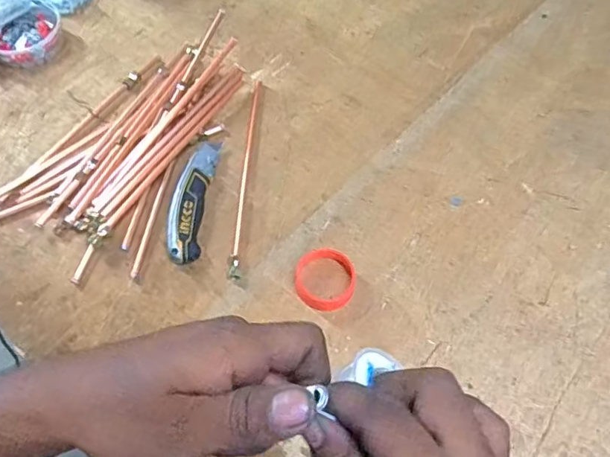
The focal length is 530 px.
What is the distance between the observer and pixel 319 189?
26.51 inches

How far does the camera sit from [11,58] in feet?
2.51

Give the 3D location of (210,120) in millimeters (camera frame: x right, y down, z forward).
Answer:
(-126, -143, 713)

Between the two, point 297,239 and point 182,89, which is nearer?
point 297,239

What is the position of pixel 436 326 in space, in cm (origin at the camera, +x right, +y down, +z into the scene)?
(14.4, 10.8, 58.6)

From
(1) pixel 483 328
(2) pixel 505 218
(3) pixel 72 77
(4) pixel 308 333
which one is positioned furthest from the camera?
(3) pixel 72 77

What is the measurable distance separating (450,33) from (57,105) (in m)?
0.58

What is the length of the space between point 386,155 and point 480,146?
4.98 inches

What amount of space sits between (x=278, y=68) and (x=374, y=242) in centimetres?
30.8

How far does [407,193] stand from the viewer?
0.67 meters

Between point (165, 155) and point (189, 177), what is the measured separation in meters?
0.05

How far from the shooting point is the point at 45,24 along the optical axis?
79.3 cm

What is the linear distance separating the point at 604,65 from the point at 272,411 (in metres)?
0.78

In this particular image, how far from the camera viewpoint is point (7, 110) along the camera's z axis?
0.73 meters

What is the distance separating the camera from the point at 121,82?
756 millimetres

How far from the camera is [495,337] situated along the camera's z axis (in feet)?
1.90

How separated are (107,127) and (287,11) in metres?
0.33

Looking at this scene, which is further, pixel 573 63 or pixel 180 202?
pixel 573 63

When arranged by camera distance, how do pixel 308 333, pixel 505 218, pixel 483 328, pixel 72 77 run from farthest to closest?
pixel 72 77 > pixel 505 218 > pixel 483 328 > pixel 308 333

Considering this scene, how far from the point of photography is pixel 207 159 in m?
0.68

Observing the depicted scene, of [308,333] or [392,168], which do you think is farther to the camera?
[392,168]

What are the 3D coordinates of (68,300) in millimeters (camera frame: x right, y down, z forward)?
(-266, 81, 604)

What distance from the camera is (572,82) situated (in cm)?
75.8
